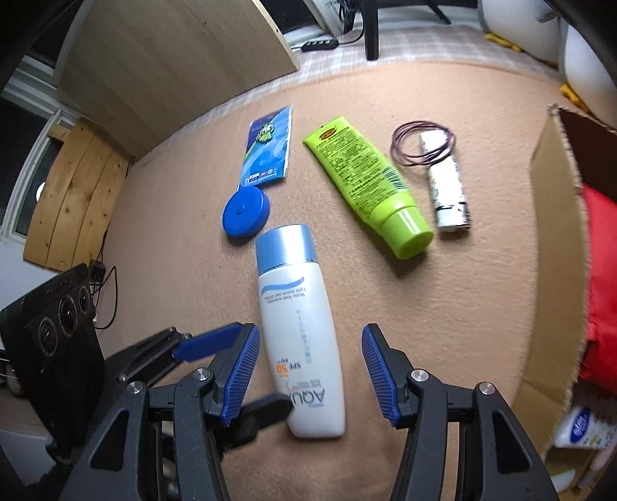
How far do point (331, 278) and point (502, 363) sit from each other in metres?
0.132

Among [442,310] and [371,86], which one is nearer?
[442,310]

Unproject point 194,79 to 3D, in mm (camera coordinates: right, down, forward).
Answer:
(-203, -331, 282)

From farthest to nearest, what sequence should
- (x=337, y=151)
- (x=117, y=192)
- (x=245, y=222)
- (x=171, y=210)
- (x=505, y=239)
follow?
(x=117, y=192)
(x=171, y=210)
(x=245, y=222)
(x=337, y=151)
(x=505, y=239)

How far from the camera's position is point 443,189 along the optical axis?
5.24 inches

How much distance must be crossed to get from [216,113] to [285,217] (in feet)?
0.998

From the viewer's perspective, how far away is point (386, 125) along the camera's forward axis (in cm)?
17.3

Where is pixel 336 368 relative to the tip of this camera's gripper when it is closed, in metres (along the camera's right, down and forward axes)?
(0.014, 0.023, 0.004)

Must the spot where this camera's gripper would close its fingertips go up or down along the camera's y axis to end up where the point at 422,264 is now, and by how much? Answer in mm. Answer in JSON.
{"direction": "up", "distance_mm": 39}

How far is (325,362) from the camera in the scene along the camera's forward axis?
0.131 meters

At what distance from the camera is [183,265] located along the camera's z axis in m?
0.255

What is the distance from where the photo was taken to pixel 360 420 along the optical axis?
0.133 m

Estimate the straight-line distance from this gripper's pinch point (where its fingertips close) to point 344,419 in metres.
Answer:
0.064

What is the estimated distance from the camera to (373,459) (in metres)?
0.120

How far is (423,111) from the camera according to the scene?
159mm

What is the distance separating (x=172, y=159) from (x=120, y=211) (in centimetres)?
26.8

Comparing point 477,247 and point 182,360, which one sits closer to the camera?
point 477,247

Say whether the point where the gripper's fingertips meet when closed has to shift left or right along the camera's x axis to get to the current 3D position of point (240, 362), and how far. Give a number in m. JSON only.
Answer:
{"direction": "left", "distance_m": 0.028}

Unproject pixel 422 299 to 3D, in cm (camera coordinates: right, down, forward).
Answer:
(7.0, 2.0, 13.5)

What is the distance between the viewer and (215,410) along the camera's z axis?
0.063 metres

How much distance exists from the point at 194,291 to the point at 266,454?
0.178 metres

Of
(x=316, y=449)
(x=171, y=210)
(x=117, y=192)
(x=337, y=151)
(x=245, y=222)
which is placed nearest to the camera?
(x=316, y=449)

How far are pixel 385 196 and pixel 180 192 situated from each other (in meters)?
0.299

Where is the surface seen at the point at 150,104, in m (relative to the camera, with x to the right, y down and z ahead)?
(-0.337, -0.347, 0.329)

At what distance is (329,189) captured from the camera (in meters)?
0.184

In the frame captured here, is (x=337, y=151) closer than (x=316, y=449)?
No

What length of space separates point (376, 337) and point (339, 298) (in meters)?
0.060
